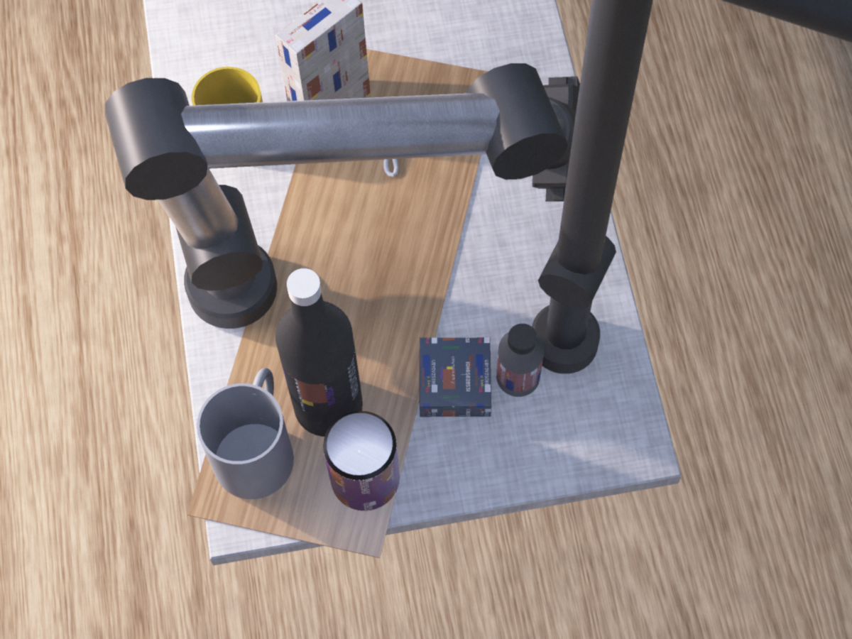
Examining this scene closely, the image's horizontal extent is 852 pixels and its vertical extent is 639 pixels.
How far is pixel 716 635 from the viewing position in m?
2.329

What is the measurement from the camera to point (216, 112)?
135.9 cm

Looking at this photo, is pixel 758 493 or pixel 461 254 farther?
pixel 758 493

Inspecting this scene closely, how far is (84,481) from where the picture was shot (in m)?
2.452

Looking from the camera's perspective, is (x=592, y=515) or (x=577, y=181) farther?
(x=592, y=515)

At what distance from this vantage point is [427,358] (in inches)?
63.23

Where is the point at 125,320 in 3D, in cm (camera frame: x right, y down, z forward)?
(-52.5, 0.2, 257.4)

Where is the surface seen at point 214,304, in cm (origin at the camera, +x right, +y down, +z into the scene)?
(-23.4, -1.6, 163.1)

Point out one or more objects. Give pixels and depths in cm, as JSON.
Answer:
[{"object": "box", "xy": [325, 52], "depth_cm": 163.3}, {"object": "mug", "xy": [245, 437], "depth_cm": 159.9}]

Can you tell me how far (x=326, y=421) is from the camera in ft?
5.114

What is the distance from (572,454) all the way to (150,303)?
119.7cm

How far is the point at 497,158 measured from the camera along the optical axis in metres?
1.409

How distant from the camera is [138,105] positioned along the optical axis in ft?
4.398

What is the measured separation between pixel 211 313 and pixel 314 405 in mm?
190

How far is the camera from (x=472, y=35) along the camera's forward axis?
1.823 meters

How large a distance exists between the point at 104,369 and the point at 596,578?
905 mm

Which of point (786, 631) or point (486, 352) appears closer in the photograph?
point (486, 352)

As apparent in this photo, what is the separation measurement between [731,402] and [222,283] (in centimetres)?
119.3
